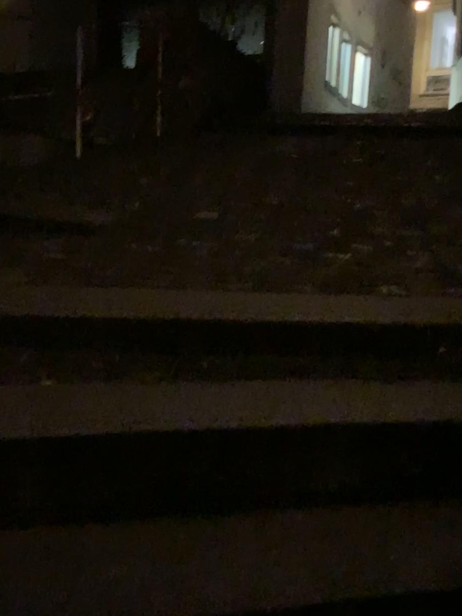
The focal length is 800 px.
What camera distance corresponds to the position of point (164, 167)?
4.42 metres

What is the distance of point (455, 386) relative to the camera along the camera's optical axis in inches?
72.3

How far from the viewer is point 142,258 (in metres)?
2.66

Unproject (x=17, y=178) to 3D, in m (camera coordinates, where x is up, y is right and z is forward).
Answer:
(0.66, -1.09, 4.04)

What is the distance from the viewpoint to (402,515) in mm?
1512

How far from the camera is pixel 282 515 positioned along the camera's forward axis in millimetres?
1481

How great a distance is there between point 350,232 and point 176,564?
2.06m

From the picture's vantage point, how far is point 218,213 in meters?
3.40

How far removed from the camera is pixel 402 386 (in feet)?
5.96

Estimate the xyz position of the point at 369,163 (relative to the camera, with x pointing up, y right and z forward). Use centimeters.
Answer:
(84, 81, 469)

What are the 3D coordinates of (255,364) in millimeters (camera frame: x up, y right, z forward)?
(-131, 57, 1860)

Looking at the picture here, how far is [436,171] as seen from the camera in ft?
14.5

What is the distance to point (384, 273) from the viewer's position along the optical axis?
262 centimetres

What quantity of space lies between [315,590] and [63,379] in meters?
0.70

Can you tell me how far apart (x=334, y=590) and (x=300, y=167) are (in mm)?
3479
